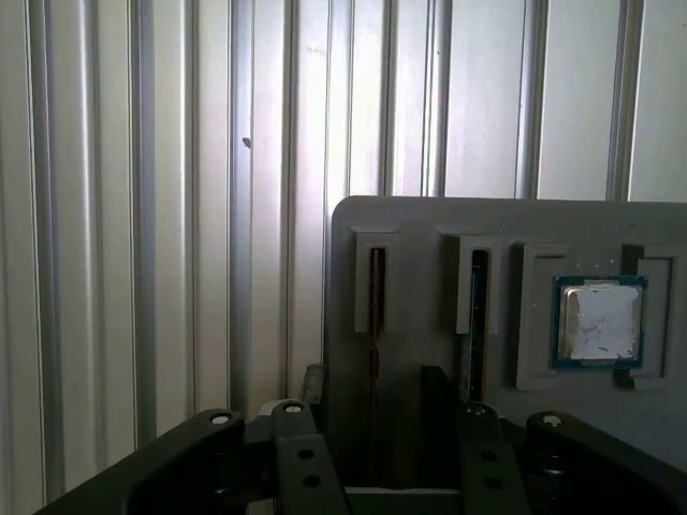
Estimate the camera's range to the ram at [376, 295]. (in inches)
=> It's roughly 5.9 inches from the lens.
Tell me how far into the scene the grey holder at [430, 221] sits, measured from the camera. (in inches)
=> 6.6 inches or so.
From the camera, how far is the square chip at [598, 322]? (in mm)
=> Maybe 161 millimetres.
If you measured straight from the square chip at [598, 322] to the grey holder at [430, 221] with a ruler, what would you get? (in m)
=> About 0.074 metres apart.
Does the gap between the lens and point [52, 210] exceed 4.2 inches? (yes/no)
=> Yes.
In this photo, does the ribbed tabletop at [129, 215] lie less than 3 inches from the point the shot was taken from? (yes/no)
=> No.
